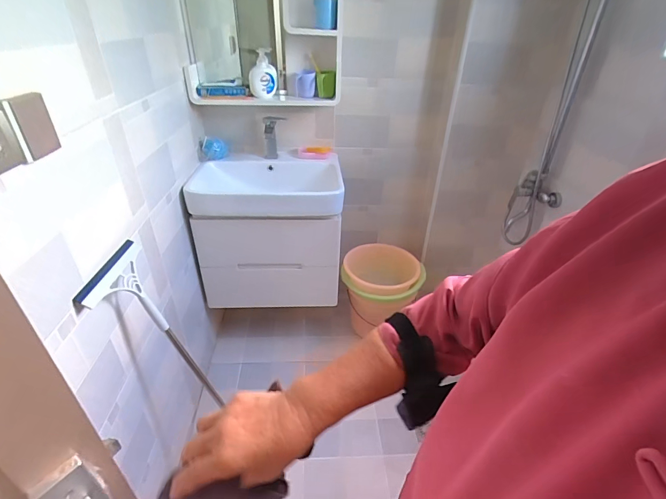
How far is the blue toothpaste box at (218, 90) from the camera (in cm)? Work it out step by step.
Opposite edges: (196, 91), (247, 90)
Physical span ≈ 21.9 cm
Apparent span = √((247 - 196)² + (91 - 90)²) = 51 px
Focal length ≈ 350 px
Depth = focal length · physical span / apparent span = 350 · 21.9 / 51 = 150.3 cm
